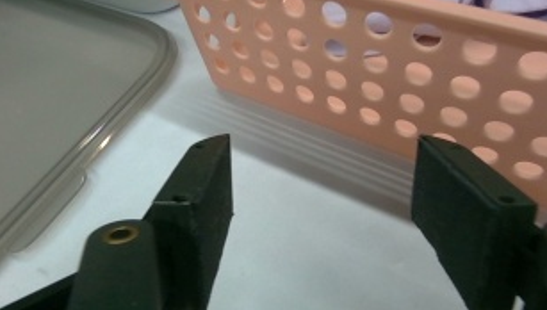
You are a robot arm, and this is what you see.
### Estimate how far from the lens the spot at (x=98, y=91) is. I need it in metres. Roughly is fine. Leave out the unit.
0.22

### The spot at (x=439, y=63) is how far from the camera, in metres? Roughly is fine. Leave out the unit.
0.12

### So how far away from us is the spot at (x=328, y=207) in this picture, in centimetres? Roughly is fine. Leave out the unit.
16

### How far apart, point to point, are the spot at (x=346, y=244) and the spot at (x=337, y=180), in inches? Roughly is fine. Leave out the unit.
1

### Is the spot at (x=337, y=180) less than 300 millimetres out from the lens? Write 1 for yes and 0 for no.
1

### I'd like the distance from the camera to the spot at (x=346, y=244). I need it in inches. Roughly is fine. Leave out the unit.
6

